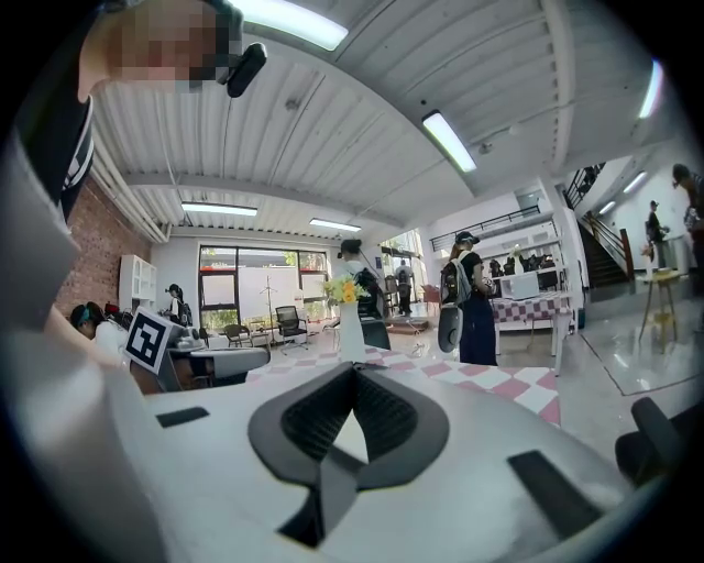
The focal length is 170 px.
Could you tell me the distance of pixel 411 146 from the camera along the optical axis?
6.232 feet

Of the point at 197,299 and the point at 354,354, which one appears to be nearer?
the point at 354,354

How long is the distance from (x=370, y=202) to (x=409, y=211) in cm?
115.4

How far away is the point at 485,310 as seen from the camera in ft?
4.014

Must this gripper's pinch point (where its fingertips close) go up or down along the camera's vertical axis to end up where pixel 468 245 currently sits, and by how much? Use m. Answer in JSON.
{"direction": "up", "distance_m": 0.357}

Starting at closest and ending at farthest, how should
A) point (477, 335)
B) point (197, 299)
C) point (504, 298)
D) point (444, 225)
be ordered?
point (477, 335) < point (504, 298) < point (197, 299) < point (444, 225)

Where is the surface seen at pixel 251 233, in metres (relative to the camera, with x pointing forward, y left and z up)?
(3.749, 2.521, 1.075)

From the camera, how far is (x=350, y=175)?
8.117ft

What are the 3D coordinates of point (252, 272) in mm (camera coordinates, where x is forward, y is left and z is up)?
(3847, 2510, 104)

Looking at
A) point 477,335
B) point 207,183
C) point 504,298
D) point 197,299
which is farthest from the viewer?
point 197,299

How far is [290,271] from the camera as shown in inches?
174.25

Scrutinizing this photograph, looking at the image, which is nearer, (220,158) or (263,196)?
(220,158)

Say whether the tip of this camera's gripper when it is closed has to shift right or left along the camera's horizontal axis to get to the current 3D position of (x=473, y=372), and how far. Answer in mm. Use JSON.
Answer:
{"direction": "right", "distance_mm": 352}

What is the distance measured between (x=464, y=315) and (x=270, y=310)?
13.078ft

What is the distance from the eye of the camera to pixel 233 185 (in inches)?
78.77

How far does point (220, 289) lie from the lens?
11.102ft

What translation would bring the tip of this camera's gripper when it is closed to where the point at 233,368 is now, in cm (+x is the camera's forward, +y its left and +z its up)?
(6.7, 14.7, -6.8)

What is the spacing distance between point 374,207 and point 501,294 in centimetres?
296.1

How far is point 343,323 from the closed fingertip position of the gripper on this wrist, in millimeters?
506

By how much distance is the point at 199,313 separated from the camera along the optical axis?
2.977 metres

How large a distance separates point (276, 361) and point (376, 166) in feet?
12.442

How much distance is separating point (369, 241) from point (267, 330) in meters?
3.774

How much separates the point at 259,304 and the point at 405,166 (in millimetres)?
4294

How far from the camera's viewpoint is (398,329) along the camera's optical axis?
4.099m

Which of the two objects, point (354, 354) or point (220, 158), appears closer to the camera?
point (354, 354)

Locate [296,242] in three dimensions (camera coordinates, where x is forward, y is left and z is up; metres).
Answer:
(4.527, 1.559, 0.960)

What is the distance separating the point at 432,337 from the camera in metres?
3.193
